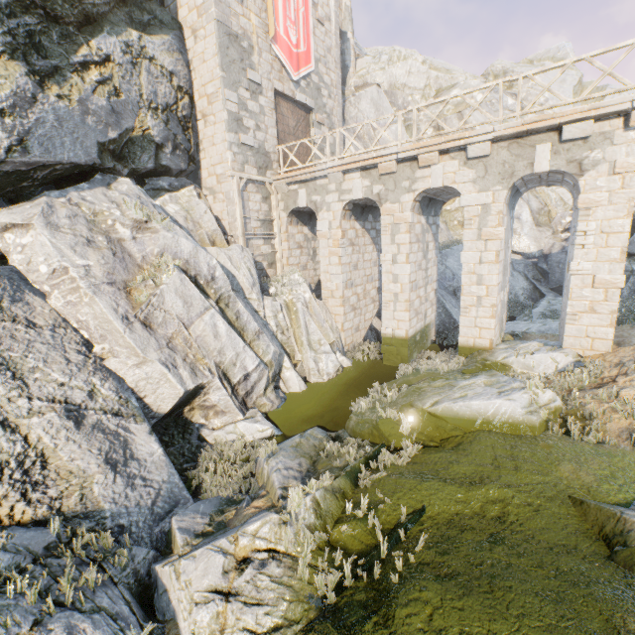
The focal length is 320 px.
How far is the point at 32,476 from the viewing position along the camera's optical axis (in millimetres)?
5523

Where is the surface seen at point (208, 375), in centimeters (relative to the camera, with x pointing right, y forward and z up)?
(-311, 909, -166)

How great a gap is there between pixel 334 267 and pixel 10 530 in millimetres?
11998

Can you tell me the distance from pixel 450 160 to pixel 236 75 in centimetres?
922

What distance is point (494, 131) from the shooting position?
9.53 meters

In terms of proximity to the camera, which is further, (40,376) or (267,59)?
(267,59)

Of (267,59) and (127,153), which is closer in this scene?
(127,153)

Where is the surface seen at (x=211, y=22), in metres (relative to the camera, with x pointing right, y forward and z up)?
(-3.98, 11.95, 11.11)

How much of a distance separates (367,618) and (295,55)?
1973cm

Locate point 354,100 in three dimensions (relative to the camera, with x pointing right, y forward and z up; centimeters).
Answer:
(266, 2267, 1548)

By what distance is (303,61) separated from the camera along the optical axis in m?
15.8

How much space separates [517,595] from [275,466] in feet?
15.0

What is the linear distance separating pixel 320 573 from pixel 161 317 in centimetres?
690

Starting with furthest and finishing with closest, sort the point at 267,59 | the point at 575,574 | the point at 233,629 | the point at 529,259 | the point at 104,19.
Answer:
1. the point at 529,259
2. the point at 267,59
3. the point at 104,19
4. the point at 233,629
5. the point at 575,574

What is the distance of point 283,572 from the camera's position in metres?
4.63

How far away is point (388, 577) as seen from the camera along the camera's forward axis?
4.42 meters

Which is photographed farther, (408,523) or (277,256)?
(277,256)

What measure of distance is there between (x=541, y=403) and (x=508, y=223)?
7352 millimetres

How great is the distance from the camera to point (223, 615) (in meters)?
4.35

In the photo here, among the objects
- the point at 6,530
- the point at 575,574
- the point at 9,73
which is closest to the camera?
the point at 575,574

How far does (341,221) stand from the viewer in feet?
44.4

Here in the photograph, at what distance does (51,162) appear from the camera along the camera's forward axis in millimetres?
8031

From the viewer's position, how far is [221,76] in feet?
40.3
